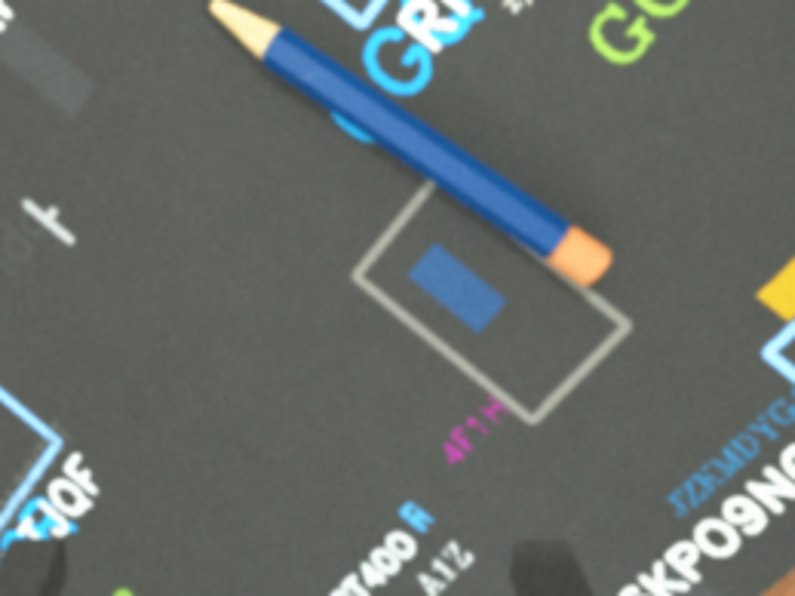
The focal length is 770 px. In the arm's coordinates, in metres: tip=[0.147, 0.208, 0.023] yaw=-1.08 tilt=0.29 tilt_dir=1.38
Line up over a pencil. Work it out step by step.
Pencil: at (415, 145)
Spot straight below the gripper: (372, 364)
Gap right in the picture ≈ 0.010 m
Gap up in the picture ≈ 0.059 m
Picture right, in the arm's axes = (cos(yaw), sin(yaw)) = (cos(-1.08), sin(-1.08)) = (0.471, -0.882)
Picture up, in the arm's axes = (-sin(yaw), cos(yaw)) = (0.882, 0.471)
Move = gap right × picture right + gap up × picture up = 0.010 × (0.471, -0.882) + 0.059 × (0.882, 0.471) = (0.057, 0.019) m
Goal = tip + move = (0.147, 0.208) + (0.057, 0.019) = (0.204, 0.227) m
Distance to move = √(0.057² + 0.019²) = 0.060 m
Lined up before the move (within 0.02 m)? 0.060 ≥ 0.02, so no
